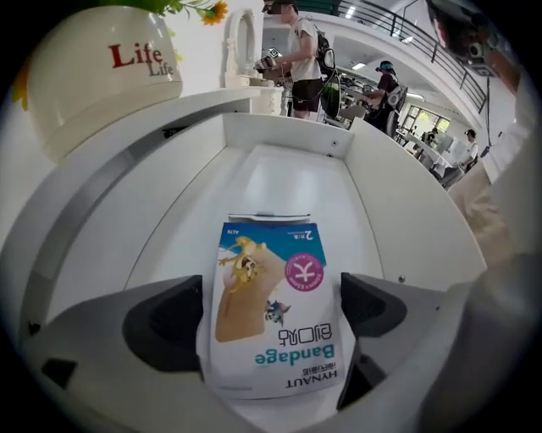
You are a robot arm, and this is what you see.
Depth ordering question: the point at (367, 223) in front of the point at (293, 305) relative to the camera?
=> no
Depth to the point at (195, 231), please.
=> Looks like 0.136 m.
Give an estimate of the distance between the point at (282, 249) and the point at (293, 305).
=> I'd say 0.039 m.
